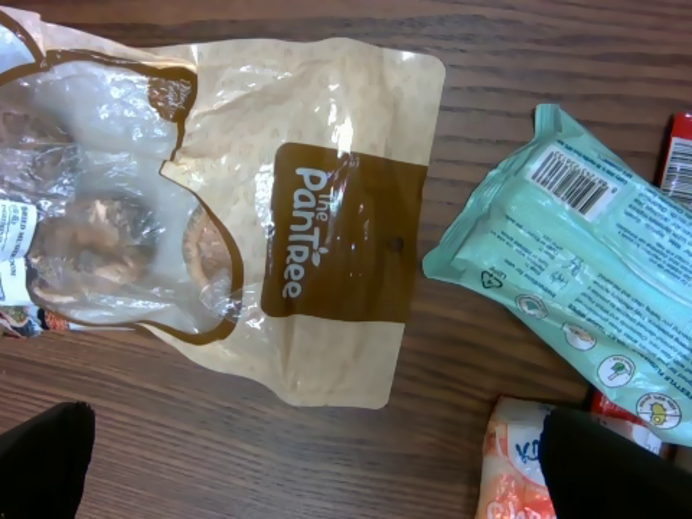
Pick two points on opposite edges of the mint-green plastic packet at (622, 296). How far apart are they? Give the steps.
Physical size ≈ 6.7 cm
Edge pixels: (573, 366), (686, 208)
Size in the image = √((686 - 573)² + (366 - 208)²) = 194 px
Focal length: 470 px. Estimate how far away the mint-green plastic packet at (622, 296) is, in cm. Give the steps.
Distance = focal length · physical size / size in the image = 470 · 6.7 / 194 = 16.2 cm
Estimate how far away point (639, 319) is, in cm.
16.7
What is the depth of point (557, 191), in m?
0.174
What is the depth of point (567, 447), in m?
0.085
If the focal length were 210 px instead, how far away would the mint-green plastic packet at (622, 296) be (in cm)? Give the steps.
Distance = focal length · physical size / size in the image = 210 · 6.7 / 194 = 7.3 cm
